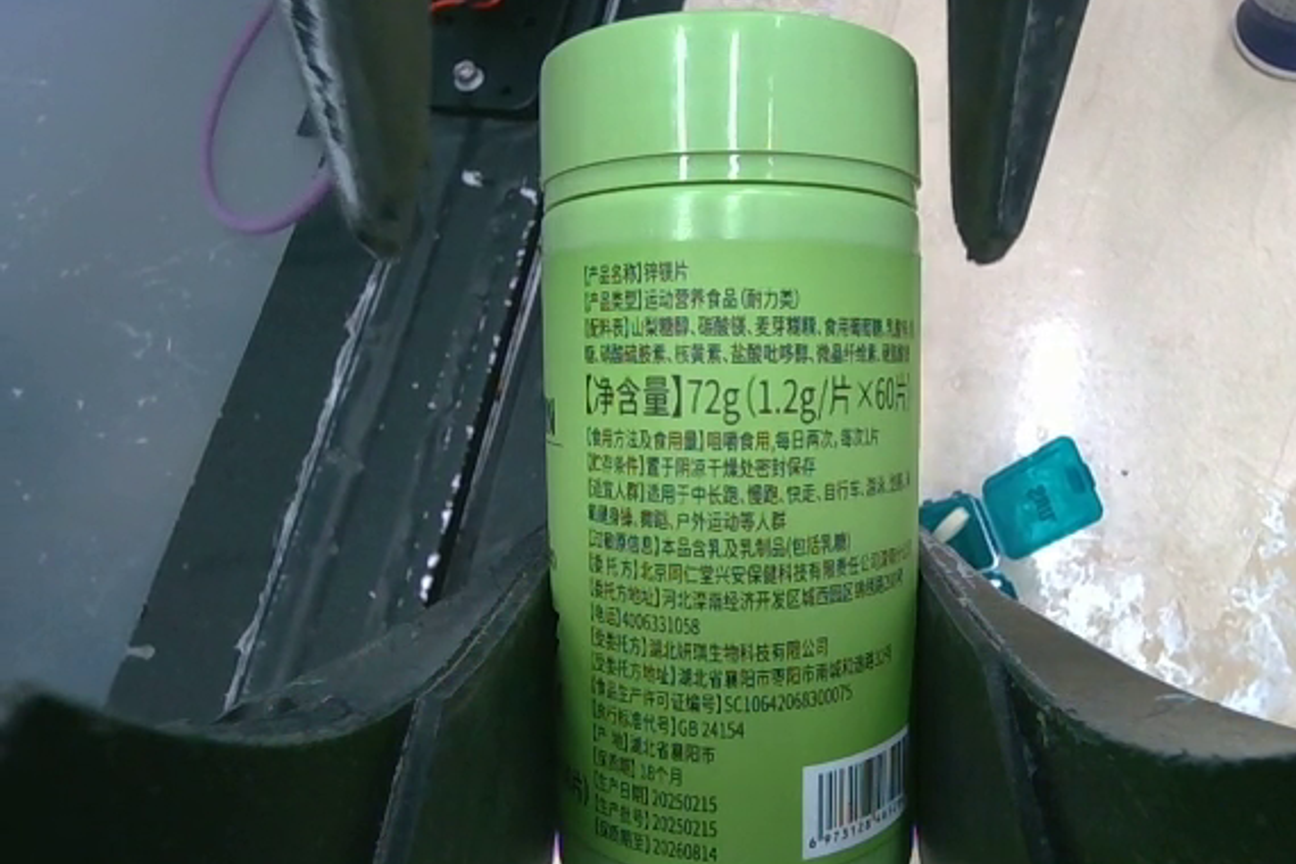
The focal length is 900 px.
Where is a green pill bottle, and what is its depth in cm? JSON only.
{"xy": [730, 153], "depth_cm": 9.3}
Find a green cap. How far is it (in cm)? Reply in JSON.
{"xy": [740, 85], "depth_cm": 9.3}
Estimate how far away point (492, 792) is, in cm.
8.9
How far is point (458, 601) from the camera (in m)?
0.105
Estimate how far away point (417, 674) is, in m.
0.083
